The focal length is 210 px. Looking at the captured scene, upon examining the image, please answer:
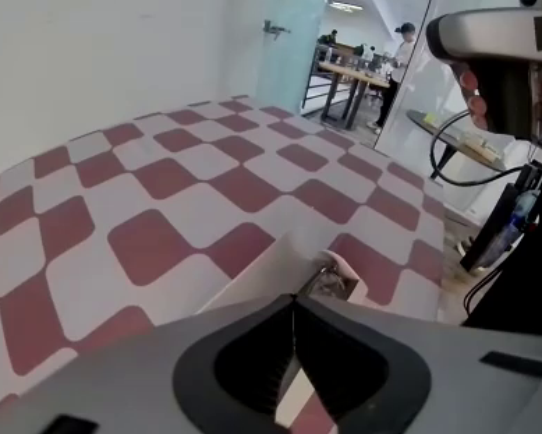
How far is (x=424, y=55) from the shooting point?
114.3 cm

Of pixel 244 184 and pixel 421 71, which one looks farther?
pixel 421 71

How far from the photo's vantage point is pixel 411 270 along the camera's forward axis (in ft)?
0.704

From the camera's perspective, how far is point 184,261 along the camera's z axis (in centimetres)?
19.2

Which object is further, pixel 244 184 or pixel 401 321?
pixel 244 184

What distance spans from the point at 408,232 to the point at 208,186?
281 mm

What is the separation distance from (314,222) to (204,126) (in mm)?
301

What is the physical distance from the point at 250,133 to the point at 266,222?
235mm

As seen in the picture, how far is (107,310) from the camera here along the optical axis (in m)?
0.148

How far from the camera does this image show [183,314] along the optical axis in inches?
6.30

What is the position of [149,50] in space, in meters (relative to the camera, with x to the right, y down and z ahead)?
(-0.550, -0.702, 0.695)

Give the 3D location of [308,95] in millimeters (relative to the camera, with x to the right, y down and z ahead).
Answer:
(564, -1879, 2901)

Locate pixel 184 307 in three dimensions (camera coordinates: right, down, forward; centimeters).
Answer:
(-7.1, 7.5, 16.4)

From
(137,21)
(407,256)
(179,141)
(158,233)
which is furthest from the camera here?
(137,21)

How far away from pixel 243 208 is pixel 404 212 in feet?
0.793

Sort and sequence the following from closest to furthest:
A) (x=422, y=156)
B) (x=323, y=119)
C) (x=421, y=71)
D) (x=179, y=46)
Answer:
(x=179, y=46), (x=421, y=71), (x=422, y=156), (x=323, y=119)

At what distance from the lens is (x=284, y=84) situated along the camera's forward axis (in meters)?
1.550

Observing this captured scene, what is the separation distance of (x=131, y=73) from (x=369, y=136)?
2.958 meters

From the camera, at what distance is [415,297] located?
190mm

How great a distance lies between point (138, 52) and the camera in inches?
26.05

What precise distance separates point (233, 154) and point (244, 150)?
0.024 m

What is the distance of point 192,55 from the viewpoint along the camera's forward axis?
86.8 cm

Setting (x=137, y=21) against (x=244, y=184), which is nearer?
(x=244, y=184)
